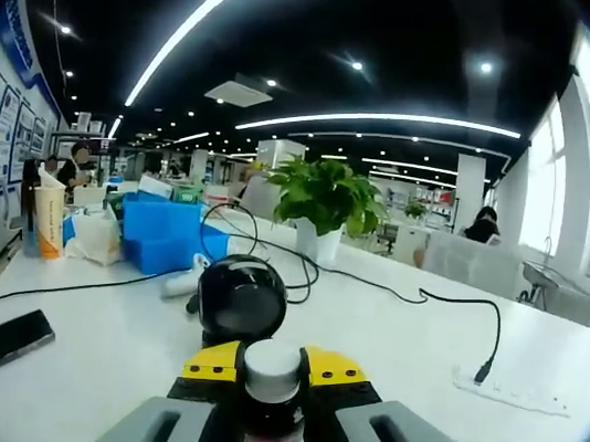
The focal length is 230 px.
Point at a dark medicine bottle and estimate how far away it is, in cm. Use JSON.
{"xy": [273, 419], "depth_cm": 9.2}
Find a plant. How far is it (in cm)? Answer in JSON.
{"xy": [325, 192], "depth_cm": 59.6}
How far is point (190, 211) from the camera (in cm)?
44.1
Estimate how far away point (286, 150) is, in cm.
447.0
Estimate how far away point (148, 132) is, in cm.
513.3
